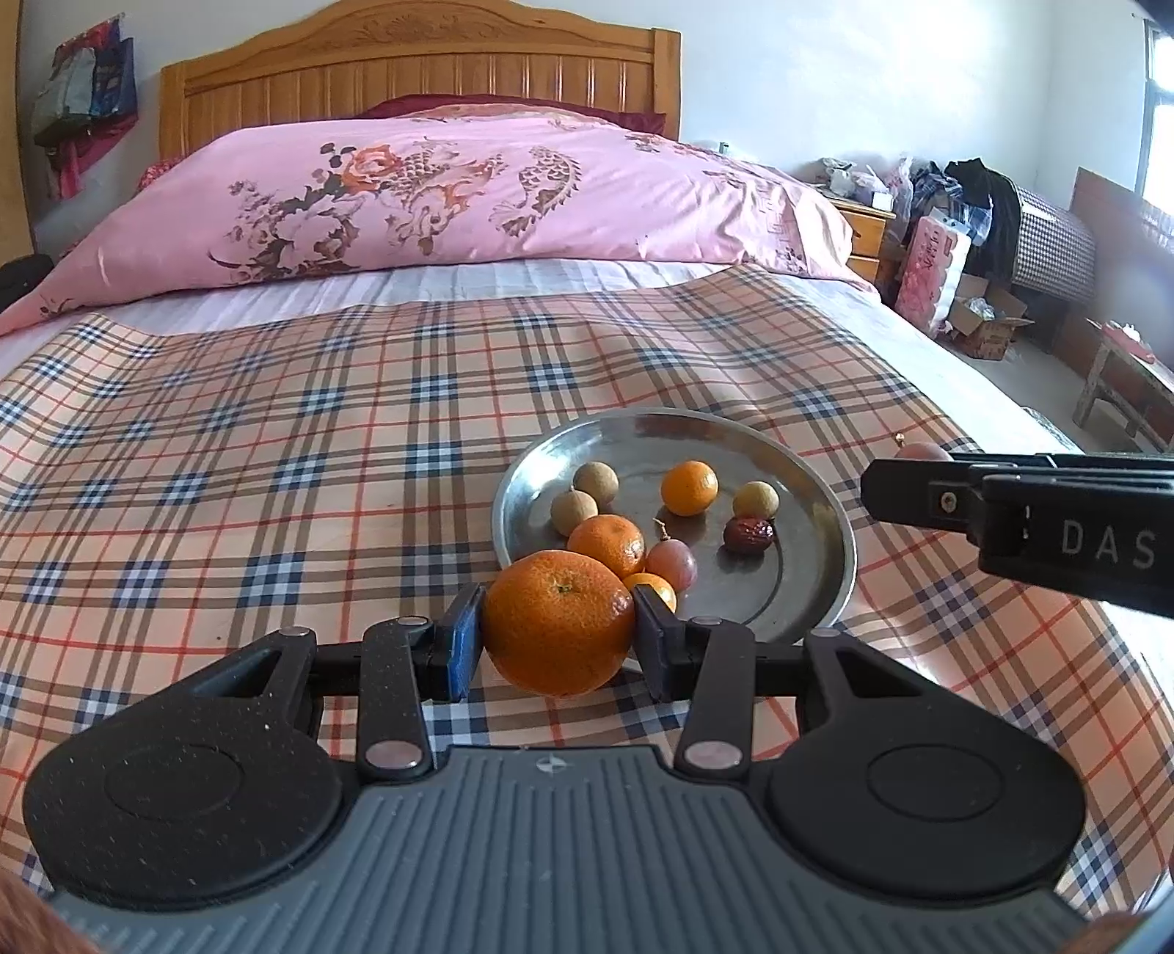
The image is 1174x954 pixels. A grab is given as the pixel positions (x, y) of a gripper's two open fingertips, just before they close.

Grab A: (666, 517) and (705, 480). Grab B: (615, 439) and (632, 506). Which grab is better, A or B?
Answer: A

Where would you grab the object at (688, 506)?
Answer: [[646, 518], [723, 479]]

